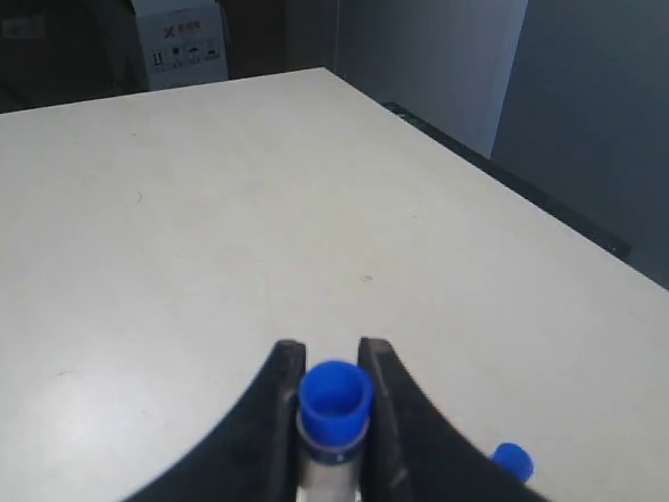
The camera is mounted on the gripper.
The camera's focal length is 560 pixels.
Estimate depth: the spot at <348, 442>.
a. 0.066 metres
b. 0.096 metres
b

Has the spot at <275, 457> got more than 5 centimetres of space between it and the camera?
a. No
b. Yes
b

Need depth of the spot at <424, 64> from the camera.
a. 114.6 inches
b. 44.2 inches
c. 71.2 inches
b

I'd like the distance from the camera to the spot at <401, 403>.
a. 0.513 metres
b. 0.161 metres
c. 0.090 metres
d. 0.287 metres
c

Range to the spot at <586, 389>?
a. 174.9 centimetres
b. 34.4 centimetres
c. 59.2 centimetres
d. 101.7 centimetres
b

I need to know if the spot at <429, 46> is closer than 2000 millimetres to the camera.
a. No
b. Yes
b

